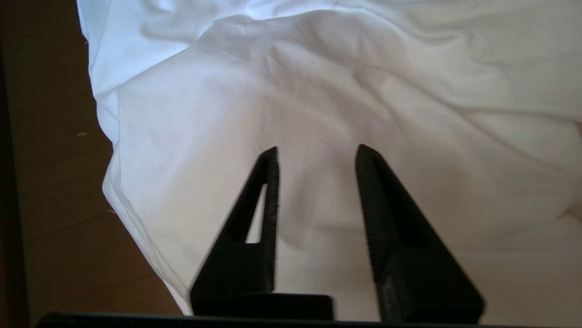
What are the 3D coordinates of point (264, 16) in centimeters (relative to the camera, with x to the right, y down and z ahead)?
(-1.8, -11.1, 21.8)

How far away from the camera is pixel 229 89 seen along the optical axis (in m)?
0.214

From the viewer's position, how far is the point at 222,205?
20.8 centimetres

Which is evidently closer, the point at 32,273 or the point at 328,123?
the point at 328,123

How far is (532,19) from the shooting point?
0.674 feet

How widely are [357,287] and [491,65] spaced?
0.581 ft

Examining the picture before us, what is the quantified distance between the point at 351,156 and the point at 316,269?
0.082 metres

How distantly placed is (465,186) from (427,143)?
0.127 ft

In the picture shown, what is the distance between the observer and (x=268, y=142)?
0.205 m

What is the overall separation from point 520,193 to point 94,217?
36.02 inches

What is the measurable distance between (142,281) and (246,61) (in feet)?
2.411

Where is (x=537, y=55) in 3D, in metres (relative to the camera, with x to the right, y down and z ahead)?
(0.169, -0.077, 0.202)

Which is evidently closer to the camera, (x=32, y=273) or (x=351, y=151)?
(x=351, y=151)

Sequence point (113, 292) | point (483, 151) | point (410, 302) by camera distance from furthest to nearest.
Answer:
point (113, 292), point (483, 151), point (410, 302)

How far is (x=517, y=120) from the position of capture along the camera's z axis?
198mm

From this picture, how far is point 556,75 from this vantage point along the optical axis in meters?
0.201

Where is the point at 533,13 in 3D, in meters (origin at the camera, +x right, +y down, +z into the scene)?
(0.169, -0.107, 0.206)

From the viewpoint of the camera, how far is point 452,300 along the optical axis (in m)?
0.070

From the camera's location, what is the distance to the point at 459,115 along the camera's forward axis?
0.647ft

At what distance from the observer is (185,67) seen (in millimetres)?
222

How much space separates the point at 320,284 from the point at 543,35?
0.231m

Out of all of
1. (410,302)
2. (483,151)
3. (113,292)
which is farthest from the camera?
(113,292)

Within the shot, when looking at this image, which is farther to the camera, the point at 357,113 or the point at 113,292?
the point at 113,292
